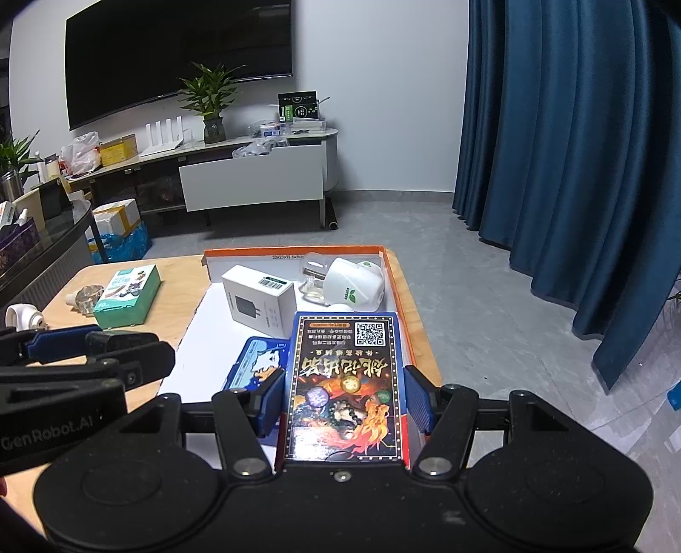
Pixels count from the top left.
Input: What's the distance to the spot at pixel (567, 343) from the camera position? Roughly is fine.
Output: 813 mm
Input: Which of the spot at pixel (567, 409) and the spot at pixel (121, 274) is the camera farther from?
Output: The spot at pixel (567, 409)
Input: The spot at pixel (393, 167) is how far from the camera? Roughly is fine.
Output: 1626 mm
